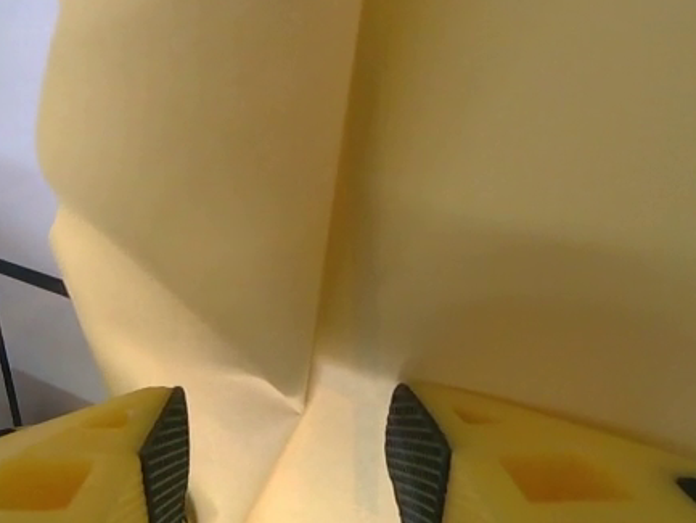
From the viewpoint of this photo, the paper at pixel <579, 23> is 2.6 inches away.
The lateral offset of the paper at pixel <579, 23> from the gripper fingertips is 1.1 inches to the right.
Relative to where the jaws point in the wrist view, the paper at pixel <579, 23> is 2.3 inches up.
